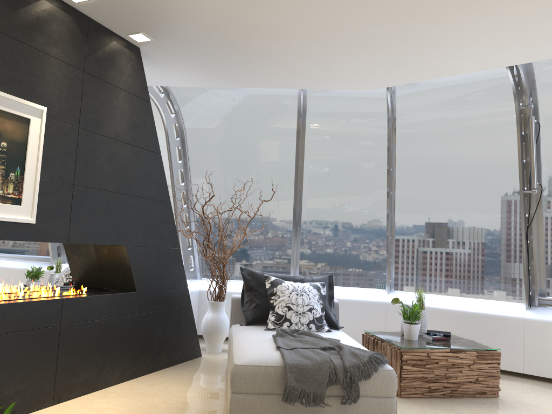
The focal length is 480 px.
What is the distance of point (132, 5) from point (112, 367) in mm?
2848

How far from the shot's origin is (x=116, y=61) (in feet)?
12.9

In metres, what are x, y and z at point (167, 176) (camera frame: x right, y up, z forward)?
(-1.38, 0.39, 6.11)

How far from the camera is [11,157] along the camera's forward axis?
3.09m

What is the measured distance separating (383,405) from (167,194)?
2.67 metres

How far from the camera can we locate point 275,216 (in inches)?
254

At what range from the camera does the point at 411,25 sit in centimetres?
354

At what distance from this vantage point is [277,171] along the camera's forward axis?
6.32 m

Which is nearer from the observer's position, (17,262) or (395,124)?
(17,262)

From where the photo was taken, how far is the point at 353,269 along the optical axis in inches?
256

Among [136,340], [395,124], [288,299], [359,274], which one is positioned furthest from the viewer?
[359,274]

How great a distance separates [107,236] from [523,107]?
4.22 m

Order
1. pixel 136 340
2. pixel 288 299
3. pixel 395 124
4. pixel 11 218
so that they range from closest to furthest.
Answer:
1. pixel 11 218
2. pixel 136 340
3. pixel 288 299
4. pixel 395 124

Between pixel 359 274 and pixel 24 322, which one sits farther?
pixel 359 274

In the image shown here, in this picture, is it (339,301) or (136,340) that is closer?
(136,340)

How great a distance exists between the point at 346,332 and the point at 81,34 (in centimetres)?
441

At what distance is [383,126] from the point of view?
605cm

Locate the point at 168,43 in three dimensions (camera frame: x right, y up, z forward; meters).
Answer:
(-0.92, 1.40, 4.09)

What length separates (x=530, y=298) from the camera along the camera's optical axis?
5206 mm

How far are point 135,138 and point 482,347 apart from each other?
3601mm

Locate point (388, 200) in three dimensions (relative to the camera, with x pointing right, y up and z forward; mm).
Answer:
(1411, 84, 5972)

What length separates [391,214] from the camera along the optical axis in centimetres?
625

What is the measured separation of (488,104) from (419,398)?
322 centimetres
